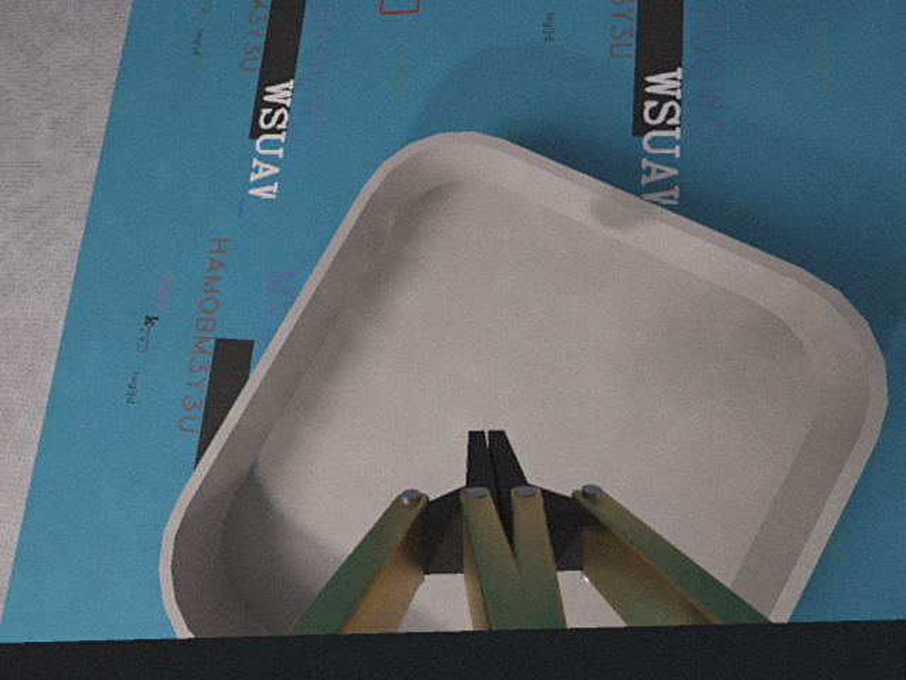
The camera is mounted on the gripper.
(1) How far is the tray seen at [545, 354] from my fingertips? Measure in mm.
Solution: 86 millimetres
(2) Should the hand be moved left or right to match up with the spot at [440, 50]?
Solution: left
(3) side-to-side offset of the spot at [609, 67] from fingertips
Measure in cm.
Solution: right: 7.1 centimetres
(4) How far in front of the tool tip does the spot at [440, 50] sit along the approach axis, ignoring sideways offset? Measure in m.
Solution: 0.145 metres
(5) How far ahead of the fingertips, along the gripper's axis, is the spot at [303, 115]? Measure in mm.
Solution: 147 millimetres
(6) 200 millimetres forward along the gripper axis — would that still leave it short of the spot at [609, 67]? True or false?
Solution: false
